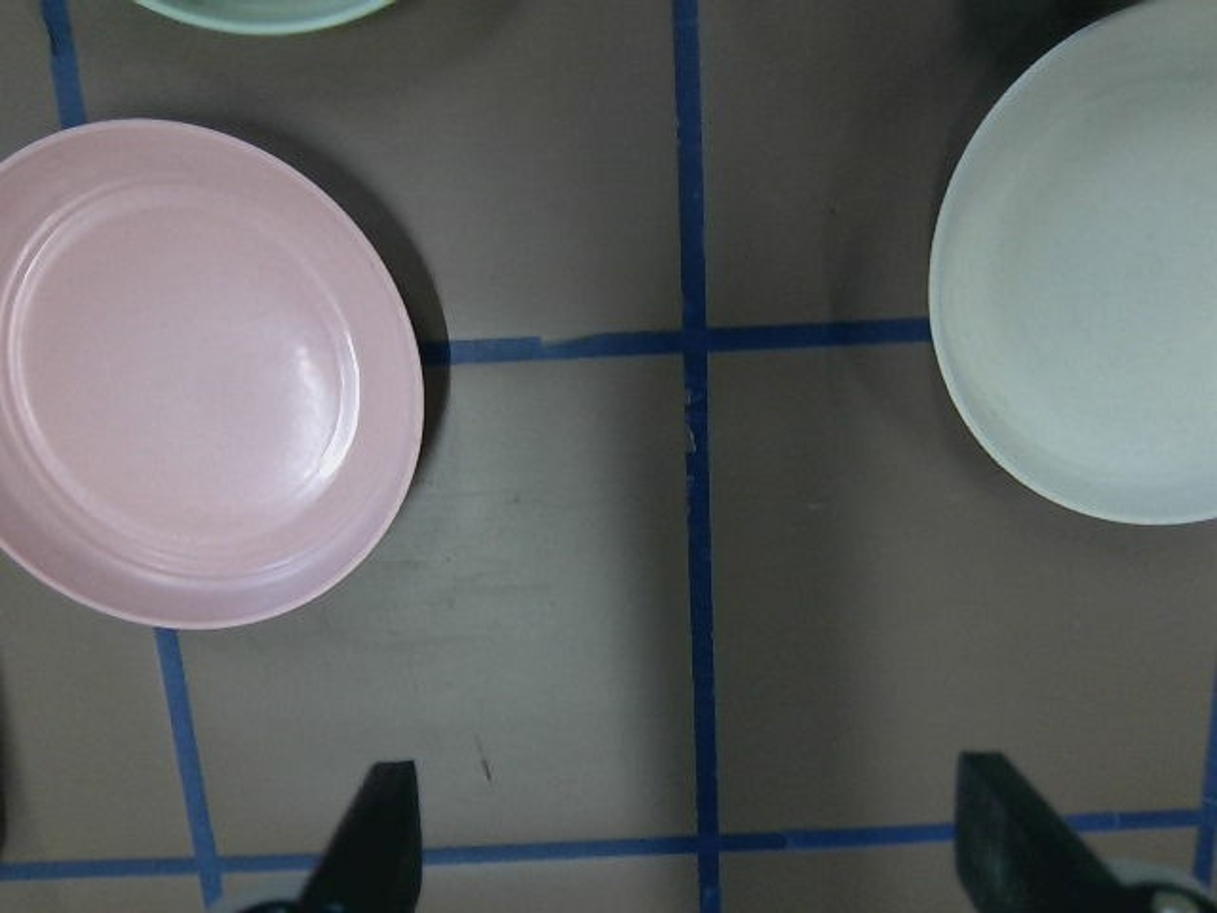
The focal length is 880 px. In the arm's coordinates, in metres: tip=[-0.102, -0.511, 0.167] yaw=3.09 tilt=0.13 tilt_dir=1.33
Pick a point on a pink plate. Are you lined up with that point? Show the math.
Pink plate: pixel (213, 379)
Spot straight below the gripper: (657, 492)
Gap right in the image ≈ -0.167 m
Gap up in the image ≈ 0.047 m
Image right, in the arm's axes = (cos(yaw), sin(yaw)) = (cos(3.09), sin(3.09)) = (-0.999, 0.052)
Image up, in the arm's axes = (-sin(yaw), cos(yaw)) = (-0.052, -0.999)
Move = gap right * image right + gap up * image up = -0.167 * (-0.999, 0.052) + 0.047 * (-0.052, -0.999) = (0.164, -0.056) m
New position = tip + move = (-0.102, -0.511) + (0.164, -0.056) = (0.062, -0.567) m
Distance to move = sqrt(0.164^2 + (-0.056)^2) = 0.173 m
Lined up (within 0.02 m)? 0.173 >= 0.02, so no
